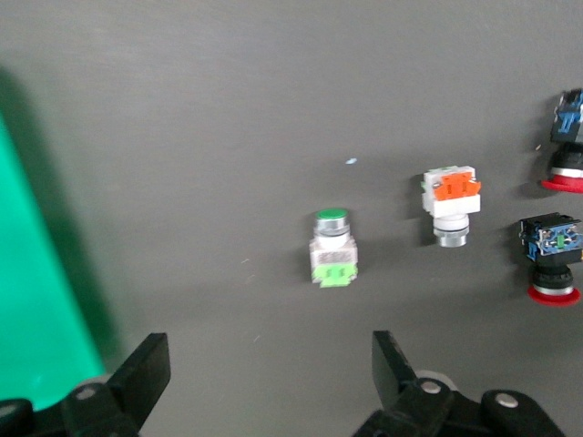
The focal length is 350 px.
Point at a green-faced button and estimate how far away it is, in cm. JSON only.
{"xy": [334, 248], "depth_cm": 29.7}
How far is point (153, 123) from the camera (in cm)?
29.0
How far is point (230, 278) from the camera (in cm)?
33.6
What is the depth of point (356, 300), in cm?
34.3
